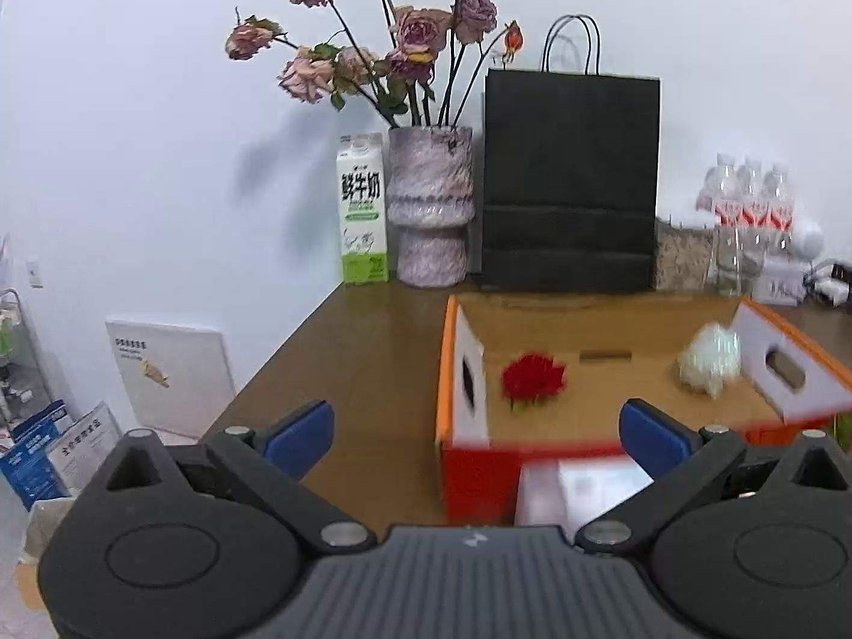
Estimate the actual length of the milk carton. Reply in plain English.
Around 9.2 in long.
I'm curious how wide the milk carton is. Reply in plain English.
2.8 in
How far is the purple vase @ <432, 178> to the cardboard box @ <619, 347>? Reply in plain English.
It's about 13.6 in.
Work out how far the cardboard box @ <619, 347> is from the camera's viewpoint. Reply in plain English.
Roughly 18.5 in from the viewpoint.
